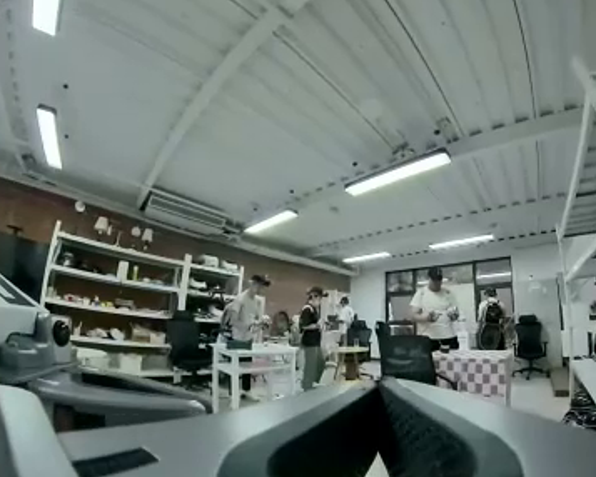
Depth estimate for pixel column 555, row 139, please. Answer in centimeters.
161.3
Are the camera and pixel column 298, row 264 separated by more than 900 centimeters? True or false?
False
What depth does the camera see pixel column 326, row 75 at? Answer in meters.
1.833
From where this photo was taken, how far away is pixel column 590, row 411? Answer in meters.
0.733
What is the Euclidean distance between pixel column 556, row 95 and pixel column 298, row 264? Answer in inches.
213.6
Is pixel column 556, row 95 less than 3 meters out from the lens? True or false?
True
